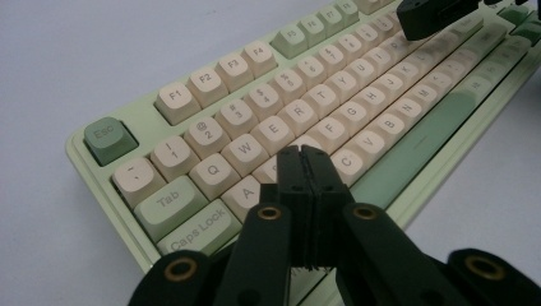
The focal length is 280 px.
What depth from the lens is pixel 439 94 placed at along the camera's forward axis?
0.553 ft

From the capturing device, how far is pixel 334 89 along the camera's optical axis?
0.16 meters

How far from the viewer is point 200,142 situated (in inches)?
5.19

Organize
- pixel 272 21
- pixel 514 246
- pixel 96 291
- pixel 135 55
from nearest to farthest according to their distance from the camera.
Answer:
pixel 96 291 → pixel 514 246 → pixel 135 55 → pixel 272 21

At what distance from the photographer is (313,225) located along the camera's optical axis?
73 millimetres

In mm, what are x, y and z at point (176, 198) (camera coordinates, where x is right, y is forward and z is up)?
(-40, 118, -20)

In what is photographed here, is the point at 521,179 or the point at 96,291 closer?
the point at 96,291

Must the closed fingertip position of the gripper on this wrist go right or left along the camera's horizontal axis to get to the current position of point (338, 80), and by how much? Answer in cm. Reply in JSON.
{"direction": "right", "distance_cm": 3.1}

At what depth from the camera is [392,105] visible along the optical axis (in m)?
0.16

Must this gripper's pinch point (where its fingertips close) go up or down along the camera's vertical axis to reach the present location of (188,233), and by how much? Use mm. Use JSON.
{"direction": "down", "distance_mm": 26}

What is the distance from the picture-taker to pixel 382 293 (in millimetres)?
48

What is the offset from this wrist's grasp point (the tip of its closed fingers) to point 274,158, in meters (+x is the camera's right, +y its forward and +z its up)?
(-0.008, 0.023, 0.004)

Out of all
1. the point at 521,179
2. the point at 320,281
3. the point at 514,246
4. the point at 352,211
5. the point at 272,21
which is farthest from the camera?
the point at 272,21

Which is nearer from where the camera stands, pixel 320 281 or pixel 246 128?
pixel 320 281

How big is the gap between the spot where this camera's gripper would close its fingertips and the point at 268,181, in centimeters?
2.0

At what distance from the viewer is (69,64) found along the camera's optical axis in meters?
0.20

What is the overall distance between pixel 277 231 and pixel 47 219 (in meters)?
0.14

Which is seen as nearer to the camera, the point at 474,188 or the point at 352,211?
the point at 352,211

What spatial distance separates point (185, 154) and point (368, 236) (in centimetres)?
9.3

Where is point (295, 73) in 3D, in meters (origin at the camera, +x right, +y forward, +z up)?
(0.015, 0.161, 0.046)

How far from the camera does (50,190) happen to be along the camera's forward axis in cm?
15.0

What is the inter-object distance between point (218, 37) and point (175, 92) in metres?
0.11

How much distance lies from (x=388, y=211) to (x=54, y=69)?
0.24 m

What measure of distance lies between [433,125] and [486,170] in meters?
0.06

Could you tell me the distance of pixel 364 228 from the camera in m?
0.06

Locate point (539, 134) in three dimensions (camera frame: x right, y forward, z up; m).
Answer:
(0.188, 0.191, 0.013)

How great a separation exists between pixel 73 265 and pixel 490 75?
267mm
